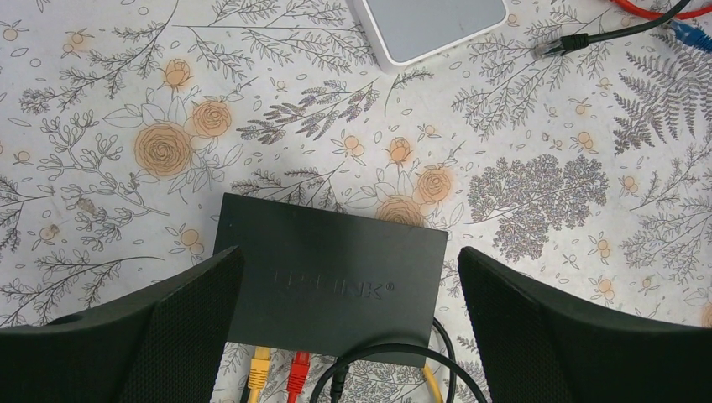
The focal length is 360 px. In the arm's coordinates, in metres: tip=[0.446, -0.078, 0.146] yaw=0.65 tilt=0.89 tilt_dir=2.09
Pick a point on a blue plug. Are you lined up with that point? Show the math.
Blue plug: at (690, 35)
Spot straight below the gripper: (332, 233)
Error right in the picture ≈ 0.303 m
Error up in the picture ≈ 0.163 m
Picture right, in the arm's axes = (cos(yaw), sin(yaw)) = (cos(0.65), sin(0.65)) = (0.796, 0.605)
Picture up, in the arm's axes = (-sin(yaw), cos(yaw)) = (-0.605, 0.796)
Move = error right × picture right + error up × picture up = 0.303 × (0.796, 0.605) + 0.163 × (-0.605, 0.796) = (0.143, 0.313) m
Target = tip + move = (0.446, -0.078) + (0.143, 0.313) = (0.589, 0.235) m
Length of the move = √(0.143² + 0.313²) = 0.344 m
Lined up (within 0.02 m)? 0.344 ≥ 0.02, so no
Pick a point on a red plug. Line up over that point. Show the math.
Red plug: at (300, 364)
Spot straight below the gripper: (332, 233)
Error right in the picture ≈ -0.022 m
Error up in the picture ≈ -0.094 m
Picture right, in the arm's axes = (cos(yaw), sin(yaw)) = (cos(0.65), sin(0.65)) = (0.796, 0.605)
Picture up, in the arm's axes = (-sin(yaw), cos(yaw)) = (-0.605, 0.796)
Move = error right × picture right + error up × picture up = -0.022 × (0.796, 0.605) + (-0.094) × (-0.605, 0.796) = (0.039, -0.088) m
Target = tip + move = (0.446, -0.078) + (0.039, -0.088) = (0.485, -0.166) m
Length of the move = √(0.039² + (-0.088)²) = 0.096 m
Lined up to begin with (within 0.02 m)? 0.096 ≥ 0.02, so no
